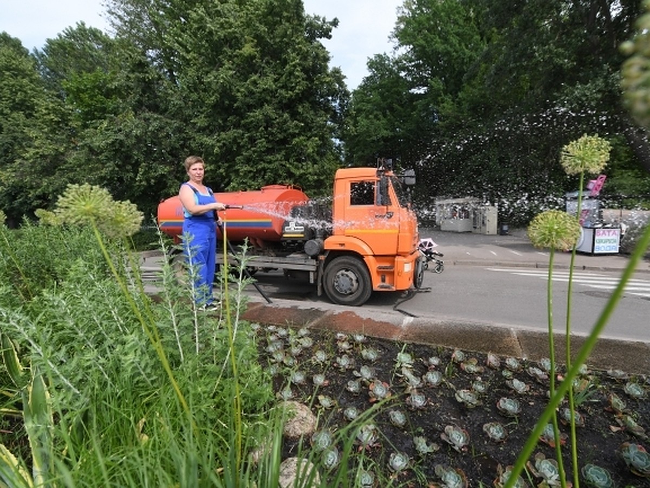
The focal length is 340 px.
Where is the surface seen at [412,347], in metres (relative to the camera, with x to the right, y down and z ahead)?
(0.72, 0.85, 2.81)

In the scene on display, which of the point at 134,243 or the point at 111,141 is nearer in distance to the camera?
the point at 134,243

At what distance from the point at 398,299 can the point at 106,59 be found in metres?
27.6

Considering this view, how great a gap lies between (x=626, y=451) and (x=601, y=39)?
14.7 metres

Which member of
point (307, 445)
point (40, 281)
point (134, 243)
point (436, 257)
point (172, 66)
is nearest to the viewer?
point (307, 445)

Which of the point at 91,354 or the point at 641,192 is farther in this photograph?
the point at 641,192

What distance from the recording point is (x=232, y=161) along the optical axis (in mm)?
13836

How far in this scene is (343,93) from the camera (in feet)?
46.5

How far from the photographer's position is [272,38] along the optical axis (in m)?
13.6

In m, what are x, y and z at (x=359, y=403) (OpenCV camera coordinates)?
(0.22, 1.01, 2.15)

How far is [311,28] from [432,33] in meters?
12.4

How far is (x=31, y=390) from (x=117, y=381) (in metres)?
0.34

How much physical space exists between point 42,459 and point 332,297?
4442 mm

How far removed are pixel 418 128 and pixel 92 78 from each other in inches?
787

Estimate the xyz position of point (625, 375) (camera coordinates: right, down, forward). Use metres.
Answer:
(2.01, 0.88, 2.28)

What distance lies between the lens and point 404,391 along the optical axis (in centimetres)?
207

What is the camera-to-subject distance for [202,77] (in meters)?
13.8

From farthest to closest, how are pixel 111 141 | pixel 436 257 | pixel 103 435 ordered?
pixel 111 141 → pixel 436 257 → pixel 103 435

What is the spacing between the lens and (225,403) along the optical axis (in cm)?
178

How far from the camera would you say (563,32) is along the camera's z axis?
11.5 meters

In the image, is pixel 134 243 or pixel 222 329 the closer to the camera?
pixel 222 329

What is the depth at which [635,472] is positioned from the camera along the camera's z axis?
1533mm

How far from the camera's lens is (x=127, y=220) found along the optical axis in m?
1.30
